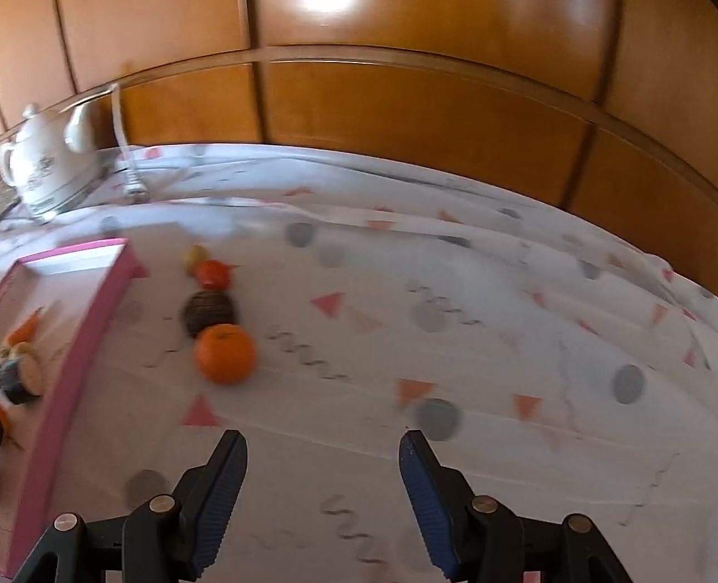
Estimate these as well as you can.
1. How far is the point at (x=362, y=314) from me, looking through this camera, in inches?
About 10in
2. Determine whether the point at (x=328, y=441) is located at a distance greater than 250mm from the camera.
No
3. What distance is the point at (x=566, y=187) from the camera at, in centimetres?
About 34cm
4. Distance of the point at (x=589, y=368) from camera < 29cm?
Yes
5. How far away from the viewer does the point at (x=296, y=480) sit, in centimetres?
About 17cm
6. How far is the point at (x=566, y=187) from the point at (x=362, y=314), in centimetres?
About 30cm
